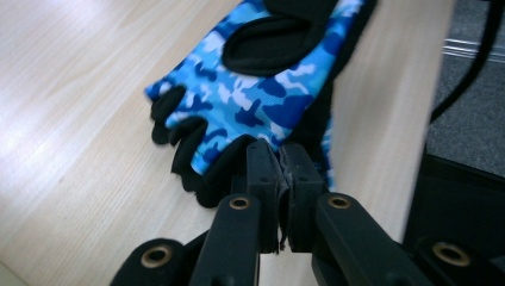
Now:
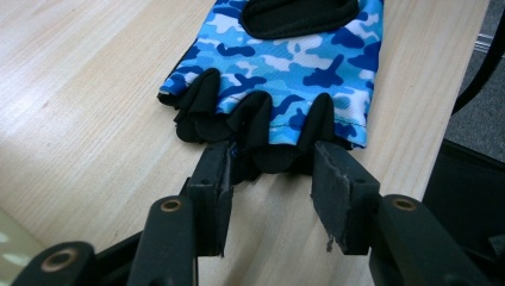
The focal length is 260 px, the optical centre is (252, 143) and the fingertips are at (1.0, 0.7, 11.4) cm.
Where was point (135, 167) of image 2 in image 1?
[142, 234]
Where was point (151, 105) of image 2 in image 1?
[152, 174]
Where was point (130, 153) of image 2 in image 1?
[137, 220]
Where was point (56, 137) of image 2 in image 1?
[71, 211]
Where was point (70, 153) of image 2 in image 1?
[85, 224]
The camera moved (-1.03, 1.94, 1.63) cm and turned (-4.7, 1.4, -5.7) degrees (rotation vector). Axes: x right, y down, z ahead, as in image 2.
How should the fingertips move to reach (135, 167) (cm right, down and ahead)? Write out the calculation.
Same point in image 1: (142, 234)
Lens distortion: small
With the camera's turn undone = (142, 234) rotated by (4.7, -1.4, 5.7) degrees = (130, 200)
Disparity in y = 200 − 167 = 33 px
Pixels from centre = 200 − 143 = 57 px
Depth = (focal length × move down − pixels from centre × move ahead) / disparity = (260 × 1.94 − 57 × 1.63) / 33 = (504.4 − 92.91) / 33 = 411.49 / 33 = 12.5 cm
Right of the camera = (x − centre x) × depth / focal length = (135 − 252) × 12.5 / 260 = -5.6 cm
Down from the camera = (y − centre y) × depth / focal length = (167 − 143) × 12.5 / 260 = 1.2 cm
Offset = (right, down, depth) − fingertips = (-5.6, 1.2, 12.5) − (1.0, 0.7, 11.4) = (-6.6, 0.5, 1.1) cm
Between the fingers? no
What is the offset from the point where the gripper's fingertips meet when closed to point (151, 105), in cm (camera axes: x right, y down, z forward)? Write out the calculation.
Same point in image 1: (152, 174)
Lens distortion: small
With the camera's turn undone = (152, 174) rotated by (4.7, -1.4, 5.7) degrees = (144, 142)
Disparity in y = 142 − 105 = 37 px
Pixels from centre = 142 − 143 = -1 px
Depth = (focal length × move down − pixels from centre × move ahead) / disparity = (260 × 1.94 − (-1) × 1.63) / 37 = (504.4 − (-1.63)) / 37 = 506.03 / 37 = 13.7 cm
Right of the camera = (x − centre x) × depth / focal length = (151 − 252) × 13.7 / 260 = -5.3 cm
Down from the camera = (y − centre y) × depth / focal length = (105 − 143) × 13.7 / 260 = -2.0 cm
Offset = (right, down, depth) − fingertips = (-5.3, -2.0, 13.7) − (1.0, 0.7, 11.4) = (-6.3, -2.7, 2.3) cm
Between the fingers? no
